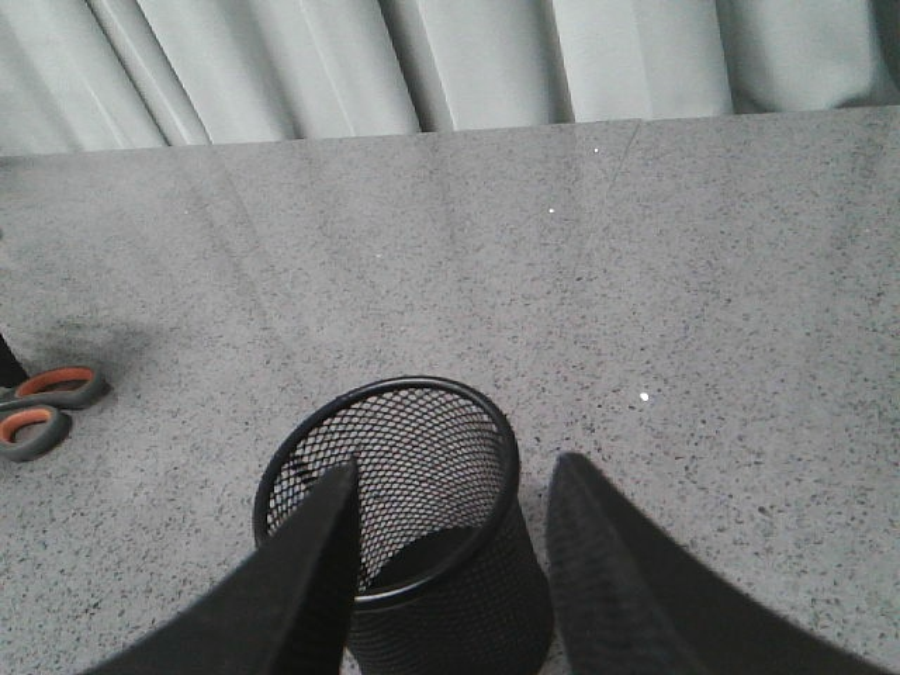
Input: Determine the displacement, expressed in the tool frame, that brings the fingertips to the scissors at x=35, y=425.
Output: Left 27.1 centimeters / down 15.2 centimeters / forward 30.8 centimeters
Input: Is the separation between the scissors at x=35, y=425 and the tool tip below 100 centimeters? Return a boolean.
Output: True
